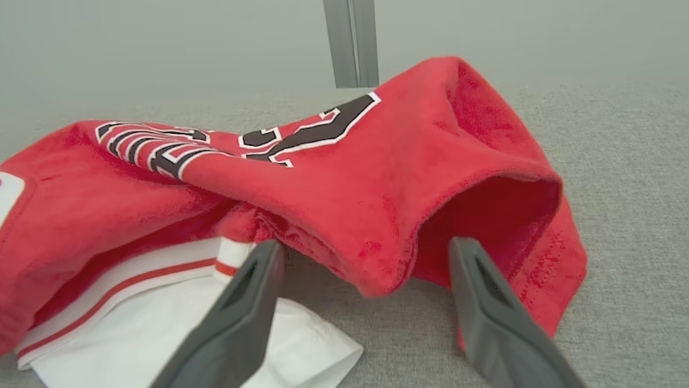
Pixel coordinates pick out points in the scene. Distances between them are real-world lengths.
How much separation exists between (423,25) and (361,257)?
596 mm

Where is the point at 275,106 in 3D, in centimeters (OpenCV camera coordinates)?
(-6.1, -7.9, 38.7)

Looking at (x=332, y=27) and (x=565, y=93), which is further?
(x=332, y=27)

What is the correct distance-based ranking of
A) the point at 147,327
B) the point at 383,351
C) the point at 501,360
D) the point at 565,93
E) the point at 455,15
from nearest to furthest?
the point at 501,360, the point at 383,351, the point at 147,327, the point at 565,93, the point at 455,15

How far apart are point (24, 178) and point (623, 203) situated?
1.028 ft

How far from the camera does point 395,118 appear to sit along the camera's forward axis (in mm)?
182

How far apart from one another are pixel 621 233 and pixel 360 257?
161 mm

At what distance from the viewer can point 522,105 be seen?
33.6cm

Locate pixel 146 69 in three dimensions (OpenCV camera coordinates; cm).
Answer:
(-34.9, -21.9, 76.1)

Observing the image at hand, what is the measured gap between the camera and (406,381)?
0.536 ft

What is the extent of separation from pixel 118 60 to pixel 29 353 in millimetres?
692

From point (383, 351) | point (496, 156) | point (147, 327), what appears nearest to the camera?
point (496, 156)

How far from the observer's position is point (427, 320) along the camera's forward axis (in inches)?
7.19

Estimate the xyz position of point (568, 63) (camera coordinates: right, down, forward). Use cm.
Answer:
(33.6, -19.5, 63.7)

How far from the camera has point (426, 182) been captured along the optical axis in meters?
0.120

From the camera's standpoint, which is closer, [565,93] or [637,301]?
[637,301]

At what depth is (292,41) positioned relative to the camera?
0.690 metres

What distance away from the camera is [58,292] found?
0.662 ft

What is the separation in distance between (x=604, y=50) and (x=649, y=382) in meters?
0.604

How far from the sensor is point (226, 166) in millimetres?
173

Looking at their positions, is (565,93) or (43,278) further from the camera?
(565,93)

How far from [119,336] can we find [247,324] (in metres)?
0.145

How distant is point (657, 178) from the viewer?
0.244 m
